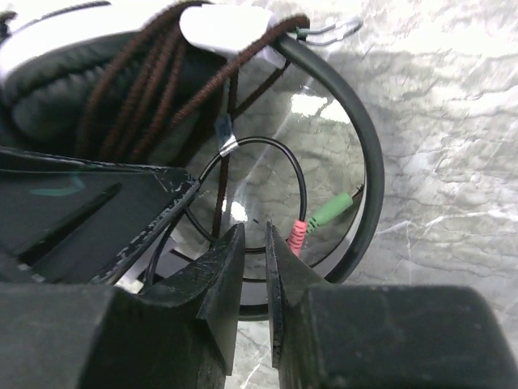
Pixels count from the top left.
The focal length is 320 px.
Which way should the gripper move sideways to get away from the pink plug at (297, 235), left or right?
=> left
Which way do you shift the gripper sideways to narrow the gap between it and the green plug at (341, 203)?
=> right
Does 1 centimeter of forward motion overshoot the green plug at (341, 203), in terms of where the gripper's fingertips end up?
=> no
